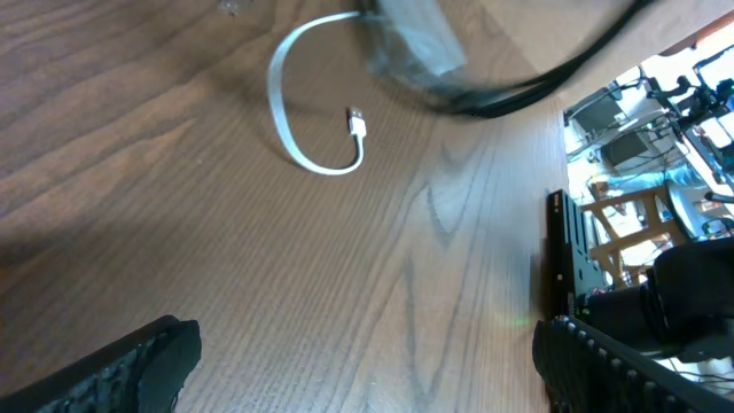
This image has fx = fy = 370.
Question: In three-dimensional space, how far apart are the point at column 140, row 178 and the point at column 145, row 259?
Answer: They're about 45 millimeters apart.

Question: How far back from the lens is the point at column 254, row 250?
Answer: Close to 220 millimeters.

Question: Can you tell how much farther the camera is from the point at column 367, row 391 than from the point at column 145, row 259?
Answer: 49 millimeters, approximately.

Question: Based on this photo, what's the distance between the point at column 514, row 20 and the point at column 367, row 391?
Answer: Approximately 745 millimeters.

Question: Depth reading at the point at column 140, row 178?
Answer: Somewhere near 196 millimeters.

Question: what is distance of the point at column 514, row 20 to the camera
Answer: The camera is 723 millimeters from the point at column 514, row 20.

